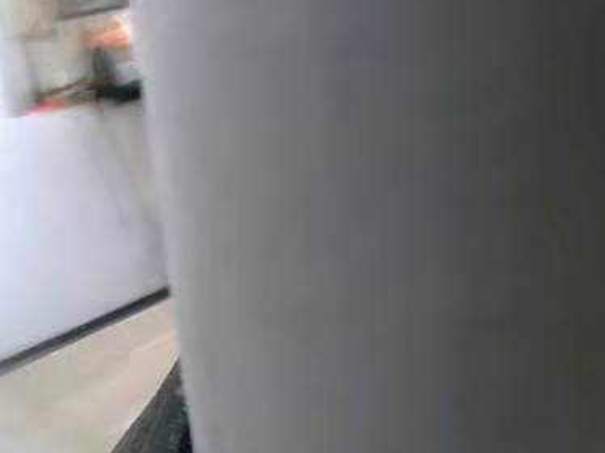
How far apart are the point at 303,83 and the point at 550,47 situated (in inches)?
0.60

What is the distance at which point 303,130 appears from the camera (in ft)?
0.143

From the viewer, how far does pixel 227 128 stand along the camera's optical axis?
0.048 m

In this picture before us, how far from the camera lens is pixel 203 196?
2.05 inches

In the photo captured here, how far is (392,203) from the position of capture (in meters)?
0.042

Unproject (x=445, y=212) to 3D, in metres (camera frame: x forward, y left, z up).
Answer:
(0.041, -0.009, 0.001)

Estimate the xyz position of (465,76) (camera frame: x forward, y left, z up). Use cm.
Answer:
(3.9, -1.0, 0.9)

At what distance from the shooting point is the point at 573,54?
0.038 meters

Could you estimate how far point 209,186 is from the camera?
0.168 ft

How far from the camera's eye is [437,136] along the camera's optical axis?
0.132ft

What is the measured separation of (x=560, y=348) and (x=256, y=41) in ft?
0.096

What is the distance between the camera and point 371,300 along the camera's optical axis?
0.045 metres

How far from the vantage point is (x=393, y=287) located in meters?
0.044

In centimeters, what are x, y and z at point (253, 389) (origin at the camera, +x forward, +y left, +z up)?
(5.4, 0.4, -1.3)
